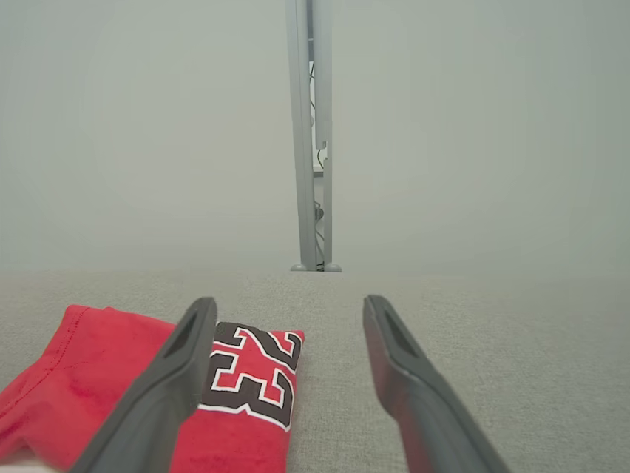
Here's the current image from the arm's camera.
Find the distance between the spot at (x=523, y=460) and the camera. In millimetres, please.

213 mm

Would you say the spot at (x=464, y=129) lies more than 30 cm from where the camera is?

yep

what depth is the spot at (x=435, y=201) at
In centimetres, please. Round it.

73 cm

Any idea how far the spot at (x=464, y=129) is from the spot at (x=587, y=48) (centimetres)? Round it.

20 cm

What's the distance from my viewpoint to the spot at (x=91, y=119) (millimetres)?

762 mm

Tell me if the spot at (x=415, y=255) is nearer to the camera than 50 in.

yep

